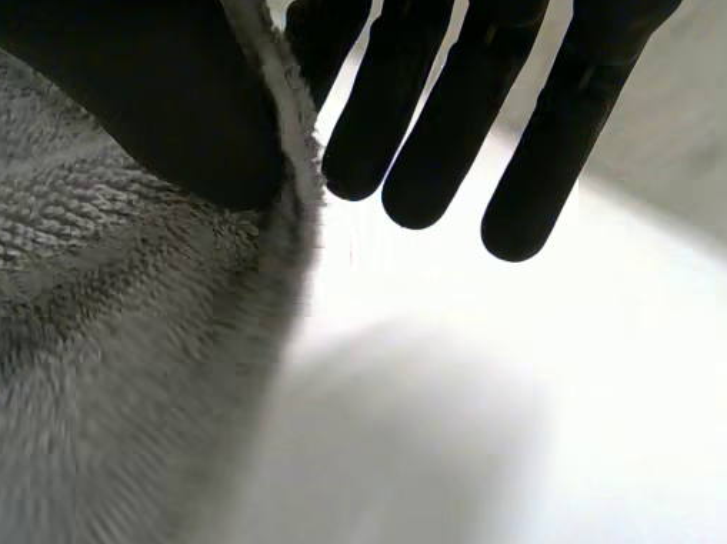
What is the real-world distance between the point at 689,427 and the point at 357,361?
0.181m

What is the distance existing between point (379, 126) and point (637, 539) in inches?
7.87

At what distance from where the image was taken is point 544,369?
302 mm

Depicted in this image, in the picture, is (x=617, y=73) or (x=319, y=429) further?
(x=319, y=429)

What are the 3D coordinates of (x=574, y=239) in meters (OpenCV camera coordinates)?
(0.172, -0.027, 0.462)

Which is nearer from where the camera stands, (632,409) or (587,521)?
(587,521)

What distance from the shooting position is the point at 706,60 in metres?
0.505

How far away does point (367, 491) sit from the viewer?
0.208 m

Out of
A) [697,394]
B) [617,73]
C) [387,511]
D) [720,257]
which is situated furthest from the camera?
[720,257]

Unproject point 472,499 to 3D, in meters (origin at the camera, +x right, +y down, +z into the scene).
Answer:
(0.041, 0.086, 0.220)

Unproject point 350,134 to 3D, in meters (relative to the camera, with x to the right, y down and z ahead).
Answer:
(-0.003, -0.033, 0.134)

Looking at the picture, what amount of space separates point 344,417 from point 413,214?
0.407 ft

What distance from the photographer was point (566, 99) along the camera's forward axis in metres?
0.121

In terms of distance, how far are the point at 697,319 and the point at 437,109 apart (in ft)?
1.208

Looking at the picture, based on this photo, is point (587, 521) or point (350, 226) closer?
point (587, 521)

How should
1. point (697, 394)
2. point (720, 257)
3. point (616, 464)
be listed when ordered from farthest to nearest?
1. point (720, 257)
2. point (697, 394)
3. point (616, 464)

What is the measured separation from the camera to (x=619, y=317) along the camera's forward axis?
1.233ft

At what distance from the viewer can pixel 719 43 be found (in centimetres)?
49.6

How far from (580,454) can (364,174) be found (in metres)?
0.189

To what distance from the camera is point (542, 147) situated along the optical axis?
0.406 ft

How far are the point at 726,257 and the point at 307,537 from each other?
20.36 inches

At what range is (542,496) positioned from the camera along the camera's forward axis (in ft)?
0.762

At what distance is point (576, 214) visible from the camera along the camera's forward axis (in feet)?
1.686
